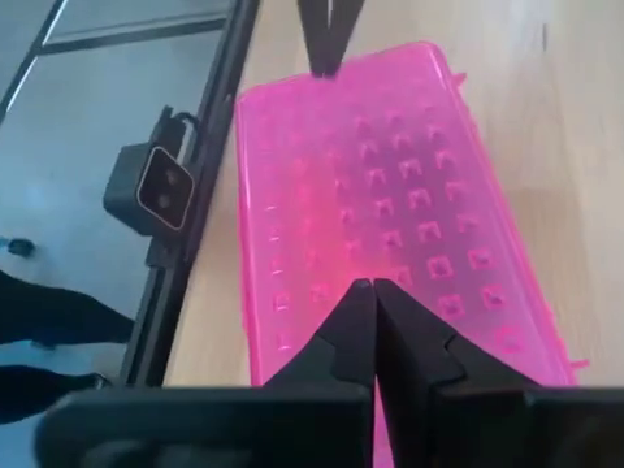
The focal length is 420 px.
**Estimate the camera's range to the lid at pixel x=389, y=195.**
about 191 millimeters

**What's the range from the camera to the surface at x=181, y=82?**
about 1688 millimeters

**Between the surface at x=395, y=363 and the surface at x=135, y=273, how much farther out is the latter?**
about 1272 millimeters

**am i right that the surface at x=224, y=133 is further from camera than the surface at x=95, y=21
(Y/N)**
N

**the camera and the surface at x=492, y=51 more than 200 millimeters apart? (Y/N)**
Y

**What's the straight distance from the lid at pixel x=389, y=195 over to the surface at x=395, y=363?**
about 123 millimeters

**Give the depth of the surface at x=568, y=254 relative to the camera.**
about 218 millimeters

